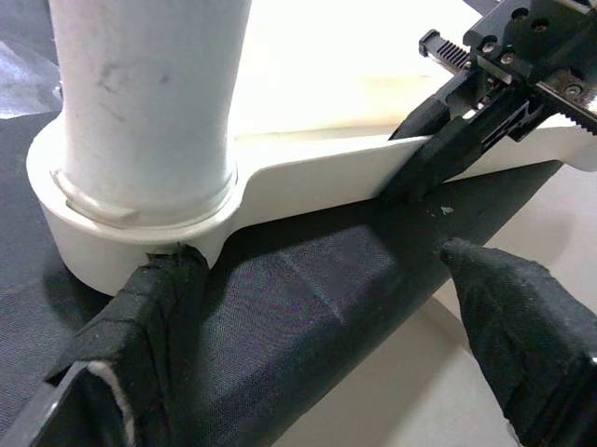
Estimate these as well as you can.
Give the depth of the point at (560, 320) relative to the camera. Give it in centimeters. 6.3 centimeters
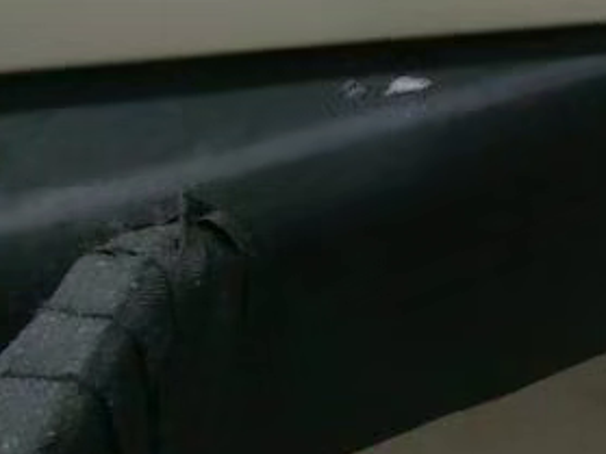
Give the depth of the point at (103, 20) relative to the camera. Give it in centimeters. 17.3 centimeters
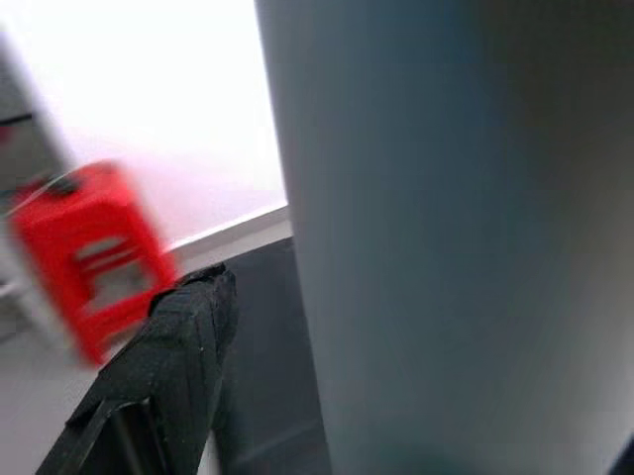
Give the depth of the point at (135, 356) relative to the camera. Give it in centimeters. 6.8 centimeters
